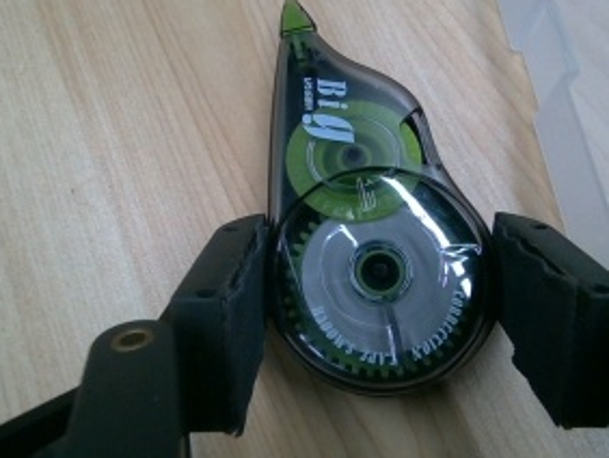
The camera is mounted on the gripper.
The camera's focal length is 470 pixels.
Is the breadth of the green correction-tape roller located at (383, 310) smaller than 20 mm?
No
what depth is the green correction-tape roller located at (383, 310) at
82 mm
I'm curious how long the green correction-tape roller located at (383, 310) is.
64 mm
